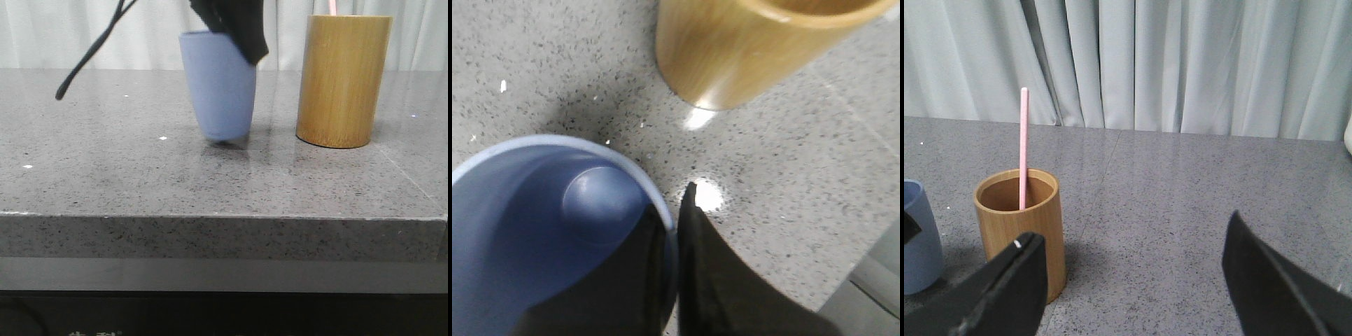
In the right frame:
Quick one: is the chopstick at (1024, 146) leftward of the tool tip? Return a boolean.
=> True
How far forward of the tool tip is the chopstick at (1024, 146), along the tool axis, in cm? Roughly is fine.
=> 25 centimetres
